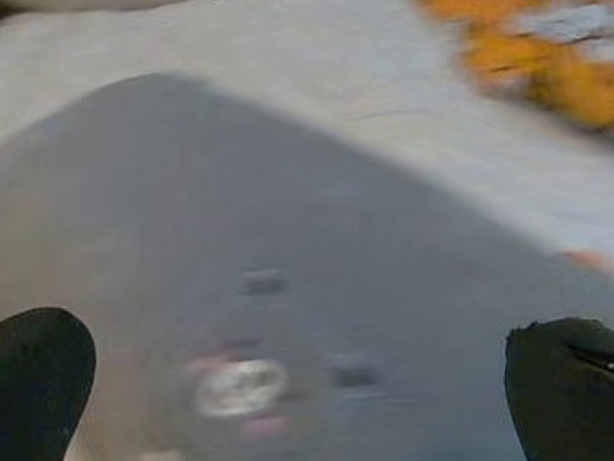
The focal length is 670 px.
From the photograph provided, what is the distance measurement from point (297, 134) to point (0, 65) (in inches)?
28.77

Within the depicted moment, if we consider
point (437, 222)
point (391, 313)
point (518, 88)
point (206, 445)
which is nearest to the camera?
point (206, 445)

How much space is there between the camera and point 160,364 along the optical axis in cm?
27.2

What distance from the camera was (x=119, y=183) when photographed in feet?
1.175

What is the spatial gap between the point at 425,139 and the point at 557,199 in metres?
0.155

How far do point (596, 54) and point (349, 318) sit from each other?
64.7 centimetres

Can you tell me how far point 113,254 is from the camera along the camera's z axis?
31.5 cm

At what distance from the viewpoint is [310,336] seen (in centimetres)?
27.6

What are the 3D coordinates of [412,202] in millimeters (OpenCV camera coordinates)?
(52, -13, 349)

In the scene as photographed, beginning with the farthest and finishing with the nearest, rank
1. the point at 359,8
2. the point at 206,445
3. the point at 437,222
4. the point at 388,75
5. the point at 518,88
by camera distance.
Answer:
the point at 359,8 → the point at 388,75 → the point at 518,88 → the point at 437,222 → the point at 206,445

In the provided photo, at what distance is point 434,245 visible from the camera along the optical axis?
1.063 ft

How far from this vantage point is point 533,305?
314mm

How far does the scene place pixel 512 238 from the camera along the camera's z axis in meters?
0.348

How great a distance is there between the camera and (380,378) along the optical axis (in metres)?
0.270

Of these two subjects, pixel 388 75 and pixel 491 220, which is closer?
pixel 491 220

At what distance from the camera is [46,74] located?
3.010 feet

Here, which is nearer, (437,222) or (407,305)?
(407,305)

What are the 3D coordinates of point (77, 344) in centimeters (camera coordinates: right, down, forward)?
(-3.4, 1.7, 9.6)

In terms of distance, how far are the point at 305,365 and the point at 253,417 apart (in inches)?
1.18

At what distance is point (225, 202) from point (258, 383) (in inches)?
4.07

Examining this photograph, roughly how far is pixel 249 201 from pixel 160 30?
30.78 inches

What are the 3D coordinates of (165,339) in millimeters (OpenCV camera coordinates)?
(-60, 46, 278)

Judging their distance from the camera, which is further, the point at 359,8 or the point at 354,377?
the point at 359,8
